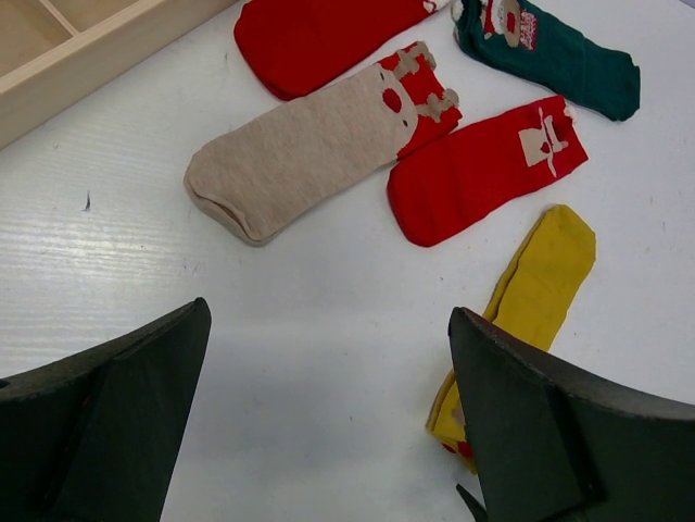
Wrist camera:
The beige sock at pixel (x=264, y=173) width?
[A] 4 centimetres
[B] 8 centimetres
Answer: [B]
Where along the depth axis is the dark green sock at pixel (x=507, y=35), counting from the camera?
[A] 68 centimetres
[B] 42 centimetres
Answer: [B]
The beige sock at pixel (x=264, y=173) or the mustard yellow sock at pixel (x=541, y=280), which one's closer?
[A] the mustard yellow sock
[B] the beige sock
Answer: [B]
